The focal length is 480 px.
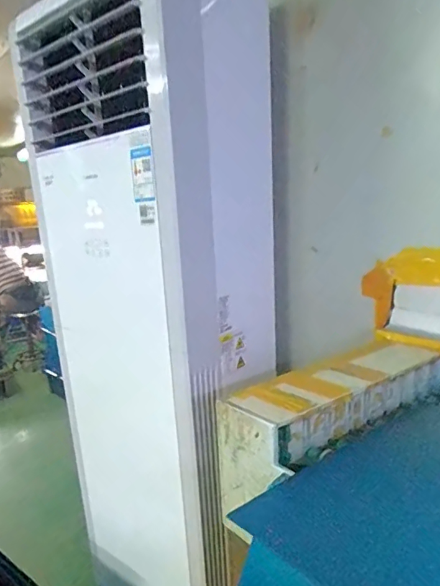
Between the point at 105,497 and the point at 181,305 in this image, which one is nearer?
the point at 181,305

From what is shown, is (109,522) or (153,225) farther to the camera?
(109,522)

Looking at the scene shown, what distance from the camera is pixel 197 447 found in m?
1.207

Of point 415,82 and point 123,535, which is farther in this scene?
point 123,535

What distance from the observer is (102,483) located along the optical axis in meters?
1.672

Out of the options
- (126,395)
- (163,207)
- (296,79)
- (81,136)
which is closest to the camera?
(163,207)

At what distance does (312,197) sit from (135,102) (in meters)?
0.539

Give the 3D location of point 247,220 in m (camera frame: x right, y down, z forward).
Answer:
(0.067, -0.182, 1.292)

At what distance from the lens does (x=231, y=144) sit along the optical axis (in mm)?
1233

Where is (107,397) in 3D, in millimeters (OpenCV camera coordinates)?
(-400, 373, 1624)

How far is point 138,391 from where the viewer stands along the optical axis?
1.639 metres

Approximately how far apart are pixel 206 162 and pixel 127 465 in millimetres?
1142

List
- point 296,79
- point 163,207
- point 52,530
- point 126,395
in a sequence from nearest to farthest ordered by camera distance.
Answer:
point 163,207 < point 296,79 < point 126,395 < point 52,530

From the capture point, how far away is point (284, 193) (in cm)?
144.0

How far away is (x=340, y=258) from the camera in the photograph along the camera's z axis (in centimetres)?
135.9

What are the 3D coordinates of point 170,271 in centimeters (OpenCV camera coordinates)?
(-12.0, -4.6, 114.6)

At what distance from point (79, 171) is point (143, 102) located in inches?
11.37

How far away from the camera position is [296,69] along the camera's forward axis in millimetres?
1329

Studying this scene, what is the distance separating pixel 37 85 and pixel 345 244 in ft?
2.945

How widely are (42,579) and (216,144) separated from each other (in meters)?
2.209

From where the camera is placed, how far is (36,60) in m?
1.241

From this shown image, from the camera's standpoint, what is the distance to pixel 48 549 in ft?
7.565

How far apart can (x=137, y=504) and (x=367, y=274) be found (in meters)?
1.169
